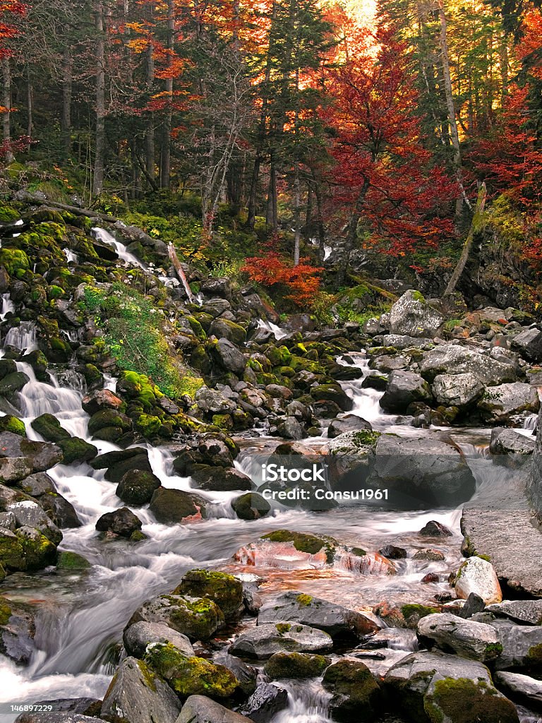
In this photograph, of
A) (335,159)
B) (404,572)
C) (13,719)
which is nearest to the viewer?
(13,719)

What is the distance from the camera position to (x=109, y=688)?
406 centimetres

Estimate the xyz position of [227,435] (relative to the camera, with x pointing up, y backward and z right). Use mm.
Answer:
(-1457, -10961, -857)

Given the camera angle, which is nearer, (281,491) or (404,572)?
(404,572)

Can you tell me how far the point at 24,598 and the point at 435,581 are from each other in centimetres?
425

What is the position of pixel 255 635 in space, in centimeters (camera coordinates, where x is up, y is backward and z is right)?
(-229, -463, -13)

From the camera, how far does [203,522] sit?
26.7 feet

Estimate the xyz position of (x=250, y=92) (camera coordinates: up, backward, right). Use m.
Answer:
(10.67, -22.00, -0.80)

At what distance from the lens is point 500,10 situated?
2139cm

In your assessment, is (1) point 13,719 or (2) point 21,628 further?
(2) point 21,628

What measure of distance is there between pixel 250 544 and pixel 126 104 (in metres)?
20.1

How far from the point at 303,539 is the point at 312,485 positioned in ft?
7.47

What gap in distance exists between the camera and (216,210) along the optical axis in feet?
76.0

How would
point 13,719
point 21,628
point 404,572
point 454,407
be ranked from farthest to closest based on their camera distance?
point 454,407
point 404,572
point 21,628
point 13,719

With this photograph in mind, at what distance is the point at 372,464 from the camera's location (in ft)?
29.9

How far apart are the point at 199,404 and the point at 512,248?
14689 mm

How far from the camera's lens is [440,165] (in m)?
24.7

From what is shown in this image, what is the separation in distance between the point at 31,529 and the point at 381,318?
53.5 feet

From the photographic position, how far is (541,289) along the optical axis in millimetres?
20062

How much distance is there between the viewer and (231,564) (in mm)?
6773

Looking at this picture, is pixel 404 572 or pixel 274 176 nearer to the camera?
pixel 404 572

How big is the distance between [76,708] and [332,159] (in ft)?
71.3

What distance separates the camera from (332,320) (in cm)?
2170
